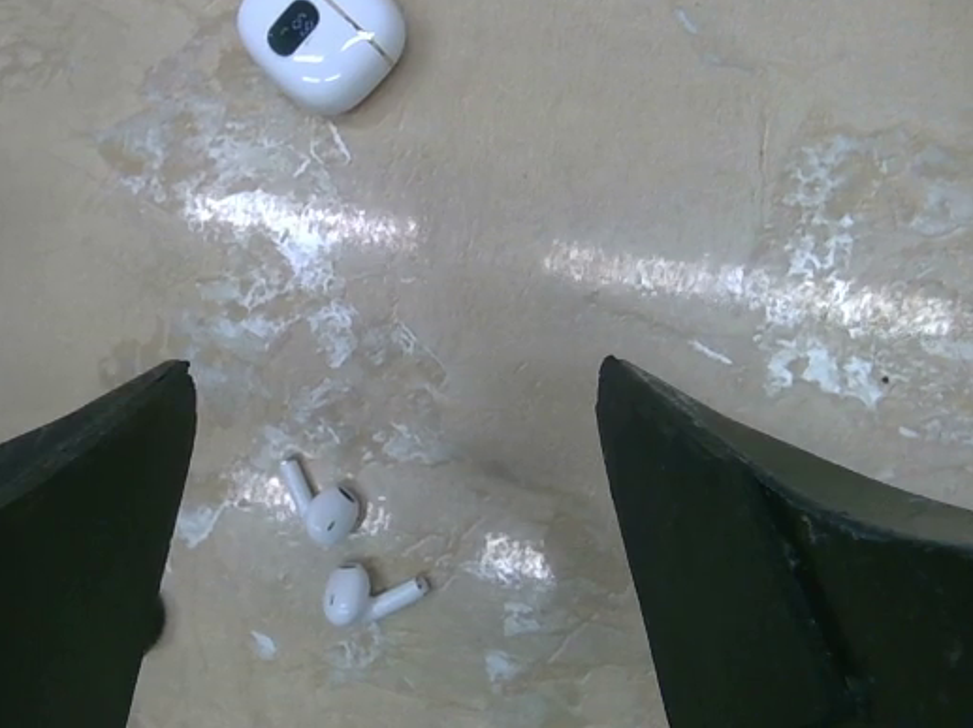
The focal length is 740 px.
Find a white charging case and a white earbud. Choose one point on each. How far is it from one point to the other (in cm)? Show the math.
White charging case: pixel (324, 31), depth ≈ 22.7 cm
White earbud: pixel (350, 604), depth ≈ 22.5 cm
Offset across the image ≈ 17.5 cm
Depth offset = 22.7 - 22.5 = 0.2 cm
Distance = √(offset across the image² + depth offset²) = √(17.5² + 0.2²) = 17.5 cm
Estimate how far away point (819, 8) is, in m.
0.211
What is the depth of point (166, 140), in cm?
26.6
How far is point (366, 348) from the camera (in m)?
0.239
